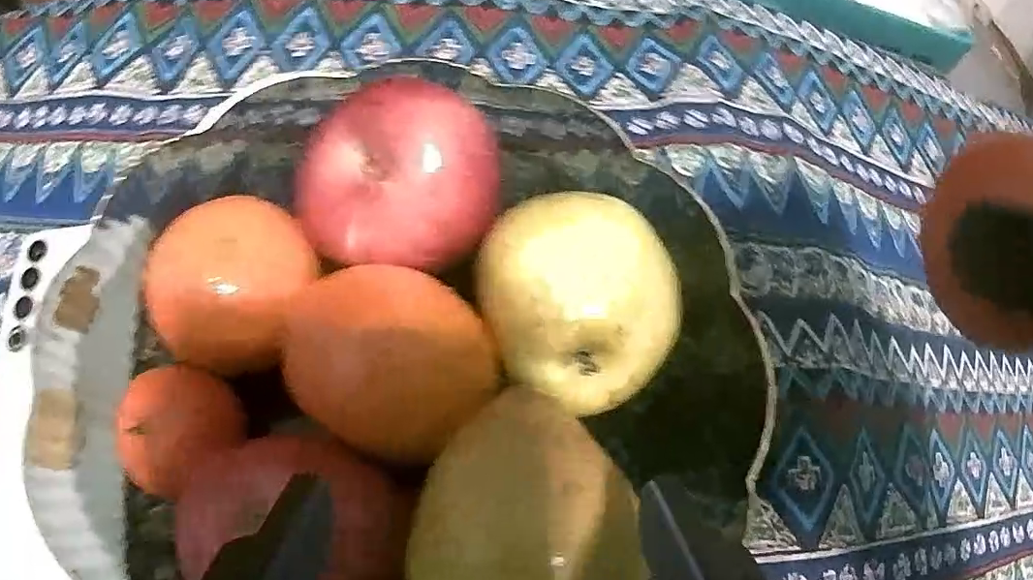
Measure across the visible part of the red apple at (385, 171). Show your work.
Real span ≈ 6.7 cm
Edge pixels: (300, 164), (499, 181)
Span in pixels = √((499 − 300)² + (181 − 164)²) = 200 px
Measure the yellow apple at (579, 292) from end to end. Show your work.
Real span ≈ 6.7 cm
Edge pixels: (537, 196), (627, 401)
Span in pixels = √((627 − 537)² + (401 − 196)²) = 224 px
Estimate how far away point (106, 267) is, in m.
0.217
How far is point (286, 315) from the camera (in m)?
0.180
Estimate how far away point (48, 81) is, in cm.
24.2
